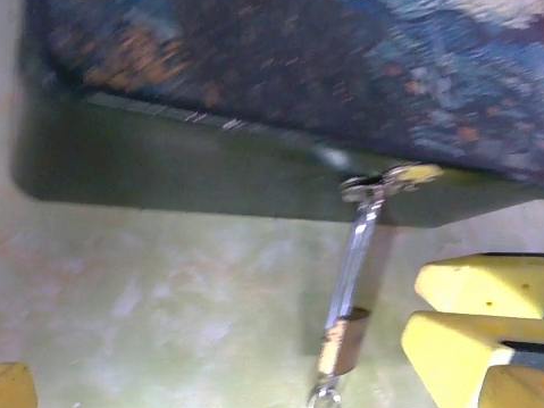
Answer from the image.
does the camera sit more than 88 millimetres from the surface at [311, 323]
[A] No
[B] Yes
B
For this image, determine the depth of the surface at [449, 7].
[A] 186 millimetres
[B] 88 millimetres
A
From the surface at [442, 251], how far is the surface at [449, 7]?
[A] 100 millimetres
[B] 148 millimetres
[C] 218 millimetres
B
